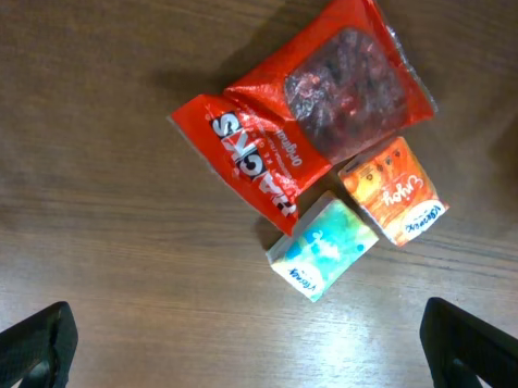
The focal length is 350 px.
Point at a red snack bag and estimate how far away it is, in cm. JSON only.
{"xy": [333, 92], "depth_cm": 23.3}
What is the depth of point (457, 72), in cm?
27.2
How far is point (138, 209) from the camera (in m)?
0.275
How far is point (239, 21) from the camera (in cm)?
24.5
